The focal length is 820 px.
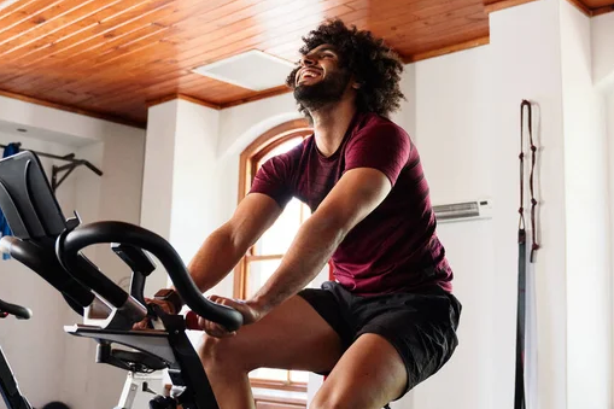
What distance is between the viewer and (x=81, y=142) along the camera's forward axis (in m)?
6.53

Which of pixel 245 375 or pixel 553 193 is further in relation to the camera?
pixel 553 193

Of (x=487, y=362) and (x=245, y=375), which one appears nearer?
(x=245, y=375)

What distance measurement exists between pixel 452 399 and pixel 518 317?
2.58 feet

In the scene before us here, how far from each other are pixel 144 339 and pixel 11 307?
1381 millimetres

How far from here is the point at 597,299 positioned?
12.8 feet

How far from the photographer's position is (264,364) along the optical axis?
1976mm

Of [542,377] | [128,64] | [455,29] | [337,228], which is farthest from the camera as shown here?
[128,64]

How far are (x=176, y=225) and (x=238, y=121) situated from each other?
871 mm

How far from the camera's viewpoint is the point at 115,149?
257 inches

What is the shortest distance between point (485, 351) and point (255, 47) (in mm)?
2212

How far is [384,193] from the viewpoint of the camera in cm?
179

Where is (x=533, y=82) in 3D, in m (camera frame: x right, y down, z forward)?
(1.08, -0.58, 3.91)

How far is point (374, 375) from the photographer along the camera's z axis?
1.69 metres

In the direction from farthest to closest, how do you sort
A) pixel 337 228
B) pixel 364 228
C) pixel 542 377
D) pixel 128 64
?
pixel 128 64 → pixel 542 377 → pixel 364 228 → pixel 337 228

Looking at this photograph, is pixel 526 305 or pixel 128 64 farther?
pixel 128 64

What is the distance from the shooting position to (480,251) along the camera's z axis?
4.25m

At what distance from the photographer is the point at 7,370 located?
8.61 ft

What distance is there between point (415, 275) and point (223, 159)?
412cm

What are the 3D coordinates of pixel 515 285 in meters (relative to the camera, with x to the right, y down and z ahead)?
(0.97, 0.38, 3.82)

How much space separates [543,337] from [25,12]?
3.23 meters

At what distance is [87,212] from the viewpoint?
21.2ft

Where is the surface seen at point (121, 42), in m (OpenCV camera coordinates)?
(-1.12, -0.98, 4.93)
